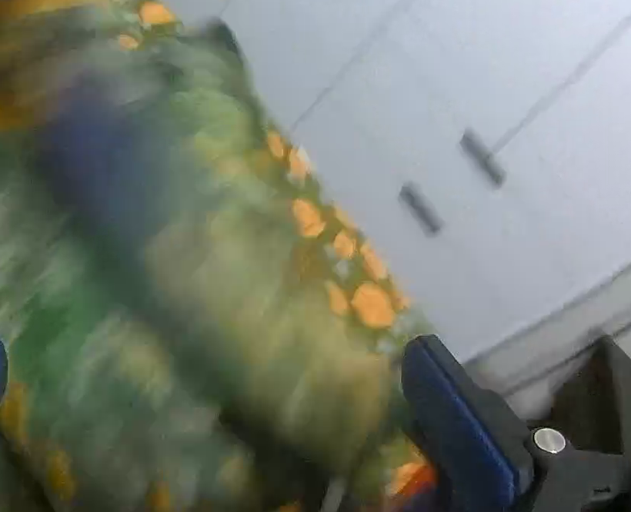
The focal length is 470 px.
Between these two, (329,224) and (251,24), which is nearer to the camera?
(329,224)

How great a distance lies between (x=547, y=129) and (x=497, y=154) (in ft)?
0.457

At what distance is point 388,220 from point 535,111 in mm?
491

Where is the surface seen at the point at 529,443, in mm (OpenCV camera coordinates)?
(43, 36, 80)

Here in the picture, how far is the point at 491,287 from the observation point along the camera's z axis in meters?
1.196

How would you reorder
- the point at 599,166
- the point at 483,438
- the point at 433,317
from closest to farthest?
the point at 483,438 → the point at 599,166 → the point at 433,317

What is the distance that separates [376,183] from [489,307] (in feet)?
1.487

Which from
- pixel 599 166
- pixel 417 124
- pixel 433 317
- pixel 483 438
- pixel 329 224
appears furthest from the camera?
pixel 433 317

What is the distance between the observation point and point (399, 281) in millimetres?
1338

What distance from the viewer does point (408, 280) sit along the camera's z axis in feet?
4.346

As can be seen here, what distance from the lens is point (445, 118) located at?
1.082 m

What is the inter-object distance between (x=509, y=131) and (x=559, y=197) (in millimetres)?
194

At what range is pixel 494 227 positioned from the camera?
113.0 cm

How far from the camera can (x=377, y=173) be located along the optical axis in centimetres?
123.9

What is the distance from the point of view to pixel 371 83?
3.738 feet

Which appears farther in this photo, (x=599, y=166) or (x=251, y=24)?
(x=251, y=24)

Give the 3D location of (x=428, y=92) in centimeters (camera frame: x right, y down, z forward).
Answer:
(28.4, -37.8, 107.5)

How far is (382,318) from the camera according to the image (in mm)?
505

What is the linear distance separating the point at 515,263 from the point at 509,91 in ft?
1.366

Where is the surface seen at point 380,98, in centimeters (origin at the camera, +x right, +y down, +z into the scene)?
(17.5, -38.7, 114.3)

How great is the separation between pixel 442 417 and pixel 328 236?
0.426 metres

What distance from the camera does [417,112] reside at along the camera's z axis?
1.112 metres
